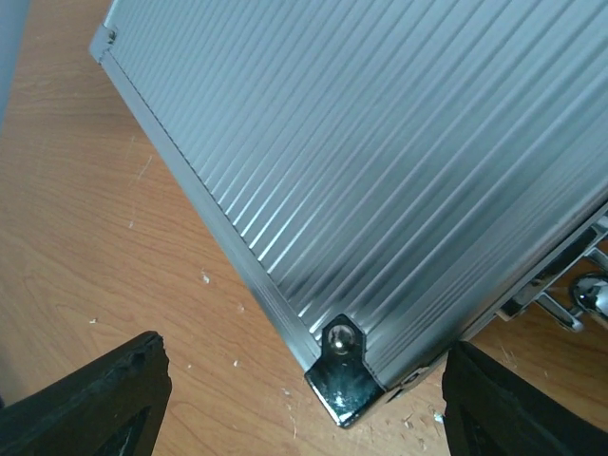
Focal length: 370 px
What is the range offset of pixel column 509, row 331 behind the black corner cap at column 342, row 373 in centimetres? Digits only.
3.8
is pixel column 275, row 137 closer than 20 centimetres to the camera
(yes/no)
Yes
Please tell me the depth of pixel column 269, row 67 as seen from the camera. In centimetres, please. Digits only.
10.6
